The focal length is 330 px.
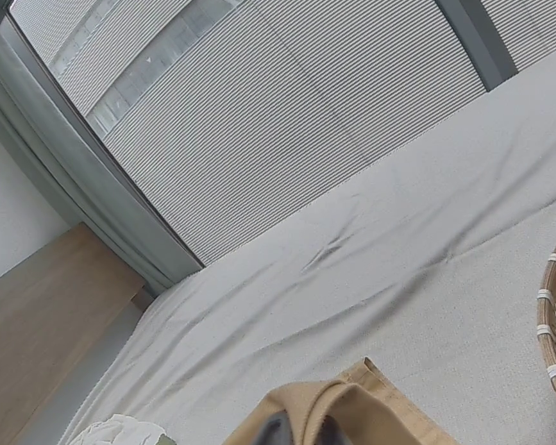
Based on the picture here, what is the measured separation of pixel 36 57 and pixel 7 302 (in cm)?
109.4

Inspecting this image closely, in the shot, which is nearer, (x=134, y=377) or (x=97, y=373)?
(x=134, y=377)

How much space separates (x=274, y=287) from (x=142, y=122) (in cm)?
98.2

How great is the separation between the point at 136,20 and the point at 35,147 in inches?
25.52

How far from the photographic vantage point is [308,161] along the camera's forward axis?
1.224 m

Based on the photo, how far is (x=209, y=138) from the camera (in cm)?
126.9

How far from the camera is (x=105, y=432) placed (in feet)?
1.596

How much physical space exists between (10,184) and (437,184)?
1.583m

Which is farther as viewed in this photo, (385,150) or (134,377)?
(385,150)

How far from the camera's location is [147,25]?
114.3 centimetres

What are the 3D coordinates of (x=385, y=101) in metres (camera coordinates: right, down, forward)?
(0.371, -0.427, 1.100)

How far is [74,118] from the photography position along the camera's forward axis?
4.181ft

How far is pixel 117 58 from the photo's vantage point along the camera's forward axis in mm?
1212

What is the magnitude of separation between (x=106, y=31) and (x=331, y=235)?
1231mm

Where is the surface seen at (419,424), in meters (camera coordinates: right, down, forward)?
(0.118, 0.169, 0.236)

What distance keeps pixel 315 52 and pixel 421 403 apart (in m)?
1.124

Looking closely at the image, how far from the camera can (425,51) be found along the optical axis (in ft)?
3.340

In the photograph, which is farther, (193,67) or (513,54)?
(193,67)

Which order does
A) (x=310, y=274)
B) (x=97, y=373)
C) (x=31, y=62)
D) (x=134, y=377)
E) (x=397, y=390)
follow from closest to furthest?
(x=397, y=390), (x=310, y=274), (x=134, y=377), (x=97, y=373), (x=31, y=62)

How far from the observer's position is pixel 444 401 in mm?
246

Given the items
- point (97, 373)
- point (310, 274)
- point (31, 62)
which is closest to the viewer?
point (310, 274)

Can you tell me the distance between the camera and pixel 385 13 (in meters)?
1.001

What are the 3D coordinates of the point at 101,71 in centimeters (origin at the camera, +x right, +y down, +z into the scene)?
(-74.2, -63.3, 124.3)
